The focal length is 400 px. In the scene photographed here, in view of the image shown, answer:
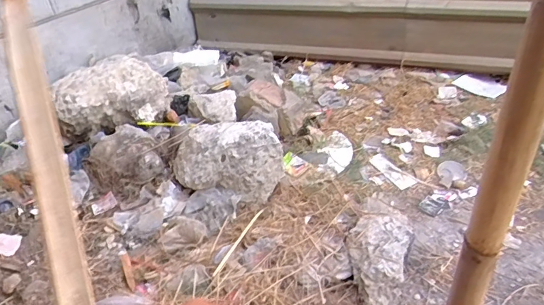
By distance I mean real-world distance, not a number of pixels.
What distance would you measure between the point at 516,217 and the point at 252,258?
0.762 meters

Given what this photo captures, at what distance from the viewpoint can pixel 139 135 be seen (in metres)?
1.385

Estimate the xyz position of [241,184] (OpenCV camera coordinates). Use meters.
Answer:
(-0.094, 0.098, 1.223)

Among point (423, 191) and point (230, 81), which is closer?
point (423, 191)

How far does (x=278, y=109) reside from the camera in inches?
57.77

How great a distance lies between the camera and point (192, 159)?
4.129ft

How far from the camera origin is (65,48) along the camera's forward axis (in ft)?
5.289

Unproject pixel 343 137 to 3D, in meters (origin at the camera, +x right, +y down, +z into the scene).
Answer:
(0.267, -0.056, 1.492)

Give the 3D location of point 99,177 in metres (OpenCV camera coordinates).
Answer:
(-0.562, 0.082, 1.319)

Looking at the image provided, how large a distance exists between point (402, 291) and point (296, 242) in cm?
29.9

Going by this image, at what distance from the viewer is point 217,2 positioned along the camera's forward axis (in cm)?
212.5

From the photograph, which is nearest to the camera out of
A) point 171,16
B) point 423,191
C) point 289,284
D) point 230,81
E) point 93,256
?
point 289,284

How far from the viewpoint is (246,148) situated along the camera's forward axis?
117.8 centimetres

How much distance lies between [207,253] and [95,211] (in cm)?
42.1

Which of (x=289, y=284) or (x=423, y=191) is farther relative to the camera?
(x=423, y=191)

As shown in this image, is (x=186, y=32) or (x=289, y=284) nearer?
(x=289, y=284)

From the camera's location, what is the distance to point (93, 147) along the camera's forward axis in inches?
53.21

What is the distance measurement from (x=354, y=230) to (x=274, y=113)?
56.2 cm

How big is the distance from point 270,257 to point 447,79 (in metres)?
1.204

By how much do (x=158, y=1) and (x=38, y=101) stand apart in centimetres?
190.2

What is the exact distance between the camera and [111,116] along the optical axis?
1.420m

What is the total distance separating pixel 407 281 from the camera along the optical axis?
3.328 ft

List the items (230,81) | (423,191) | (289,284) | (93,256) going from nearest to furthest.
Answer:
(289,284) → (93,256) → (423,191) → (230,81)
